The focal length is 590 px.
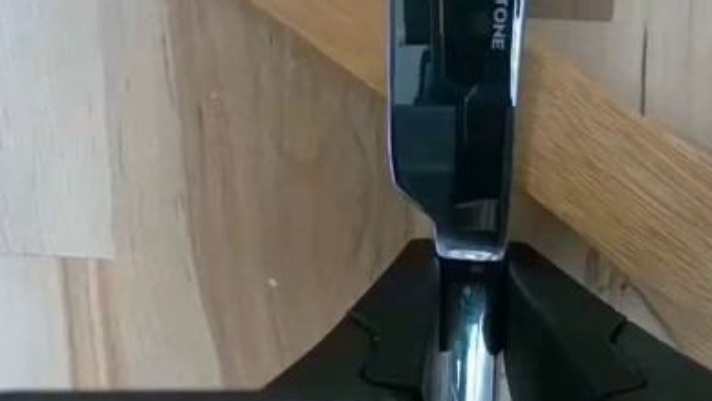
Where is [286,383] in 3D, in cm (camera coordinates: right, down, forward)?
(-0.7, 1.9, 6.2)

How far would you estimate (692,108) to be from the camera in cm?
9.6

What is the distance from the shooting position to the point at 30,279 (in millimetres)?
122

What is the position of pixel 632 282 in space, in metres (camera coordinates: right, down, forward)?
(0.051, 0.015, 0.106)

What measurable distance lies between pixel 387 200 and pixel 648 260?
0.048m

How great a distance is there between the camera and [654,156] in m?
0.096

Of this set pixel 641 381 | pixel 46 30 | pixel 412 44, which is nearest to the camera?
pixel 641 381

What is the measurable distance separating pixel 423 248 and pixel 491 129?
1.04 inches

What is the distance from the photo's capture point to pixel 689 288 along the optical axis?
0.337ft

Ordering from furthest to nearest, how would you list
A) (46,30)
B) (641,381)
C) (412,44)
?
(46,30) > (412,44) > (641,381)

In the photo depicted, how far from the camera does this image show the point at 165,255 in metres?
0.116

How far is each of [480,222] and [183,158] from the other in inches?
2.14

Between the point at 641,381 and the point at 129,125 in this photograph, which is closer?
the point at 641,381

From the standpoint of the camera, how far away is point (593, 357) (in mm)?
64

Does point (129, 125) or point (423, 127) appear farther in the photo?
point (129, 125)

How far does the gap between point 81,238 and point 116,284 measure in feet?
0.036

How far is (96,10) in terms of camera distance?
0.102m

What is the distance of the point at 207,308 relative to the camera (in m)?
0.120

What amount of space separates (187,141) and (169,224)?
0.017 metres

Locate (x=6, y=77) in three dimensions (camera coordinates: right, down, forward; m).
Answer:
(-0.061, -0.022, 0.108)

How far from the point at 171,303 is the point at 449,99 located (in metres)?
0.070

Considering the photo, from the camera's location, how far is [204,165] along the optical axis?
0.109m

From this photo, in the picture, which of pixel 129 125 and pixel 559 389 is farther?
pixel 129 125
